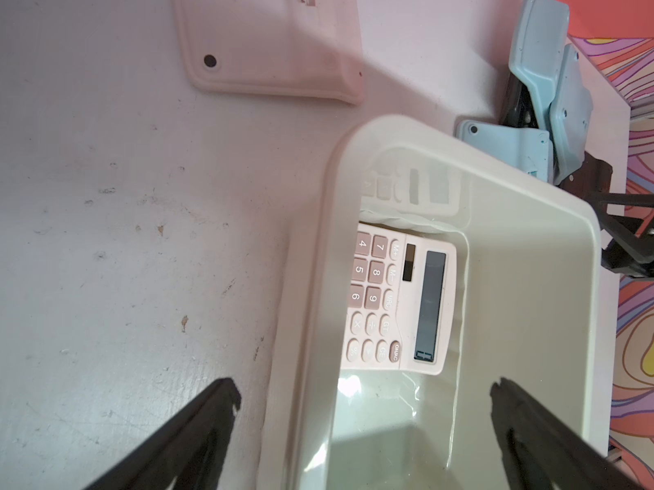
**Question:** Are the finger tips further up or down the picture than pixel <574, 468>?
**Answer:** up

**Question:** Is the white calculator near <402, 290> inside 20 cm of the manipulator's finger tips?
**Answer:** yep

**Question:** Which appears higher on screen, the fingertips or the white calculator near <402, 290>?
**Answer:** the white calculator near <402, 290>

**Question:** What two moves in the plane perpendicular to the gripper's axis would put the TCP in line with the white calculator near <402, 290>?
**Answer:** right: 3.5 cm and down: 5.6 cm

